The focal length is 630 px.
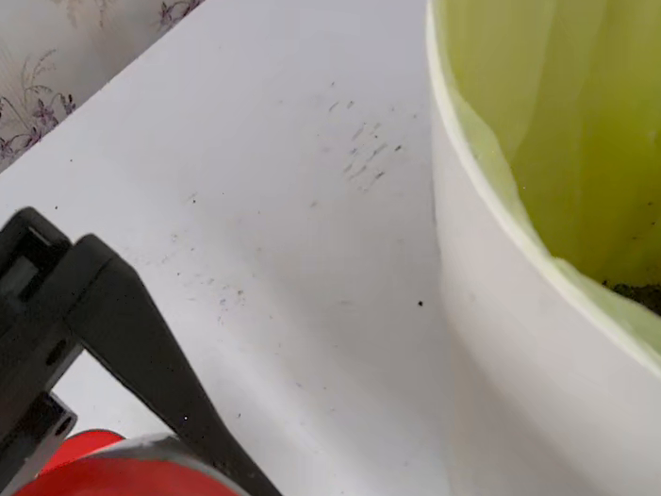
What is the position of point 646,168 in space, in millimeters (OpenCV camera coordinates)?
(138, -30, 356)

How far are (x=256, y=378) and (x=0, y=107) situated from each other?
1.356 ft

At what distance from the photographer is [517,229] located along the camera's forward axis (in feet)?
0.473

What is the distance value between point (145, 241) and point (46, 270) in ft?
1.297

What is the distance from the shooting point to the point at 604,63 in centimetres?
30.4

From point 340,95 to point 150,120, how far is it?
0.178 m

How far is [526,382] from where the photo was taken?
0.576 feet

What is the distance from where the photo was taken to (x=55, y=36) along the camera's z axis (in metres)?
0.653

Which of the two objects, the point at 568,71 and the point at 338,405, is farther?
the point at 338,405

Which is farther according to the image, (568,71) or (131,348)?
(568,71)

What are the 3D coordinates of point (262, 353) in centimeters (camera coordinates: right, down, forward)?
(-5.1, 7.3, 47.2)

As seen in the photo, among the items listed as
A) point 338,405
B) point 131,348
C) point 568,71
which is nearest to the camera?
point 131,348

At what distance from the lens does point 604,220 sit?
0.378 meters

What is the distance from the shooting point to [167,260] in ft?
1.728

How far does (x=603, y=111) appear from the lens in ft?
1.055

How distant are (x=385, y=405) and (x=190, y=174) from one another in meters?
0.263

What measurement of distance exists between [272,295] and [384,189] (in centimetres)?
11.9

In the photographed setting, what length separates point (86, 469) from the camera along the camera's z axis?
10.0 centimetres

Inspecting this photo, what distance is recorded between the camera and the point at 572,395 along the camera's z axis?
0.514 ft

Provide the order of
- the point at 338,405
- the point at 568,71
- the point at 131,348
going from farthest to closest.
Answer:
the point at 338,405
the point at 568,71
the point at 131,348

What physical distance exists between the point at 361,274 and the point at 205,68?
27.6 centimetres

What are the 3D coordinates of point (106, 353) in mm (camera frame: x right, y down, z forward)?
(-56, 24, 150)
